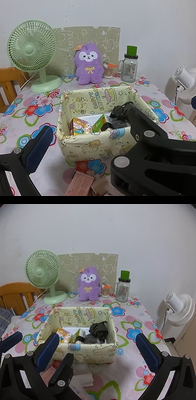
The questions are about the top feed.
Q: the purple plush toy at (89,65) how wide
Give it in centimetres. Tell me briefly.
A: It measures about 12.7 cm.
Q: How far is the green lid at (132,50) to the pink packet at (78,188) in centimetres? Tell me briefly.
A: About 55.4 cm apart.
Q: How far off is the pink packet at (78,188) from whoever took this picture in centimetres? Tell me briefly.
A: It's roughly 15.5 cm from the lens.
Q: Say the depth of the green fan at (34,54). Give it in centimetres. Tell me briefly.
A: Somewhere near 35.2 cm.
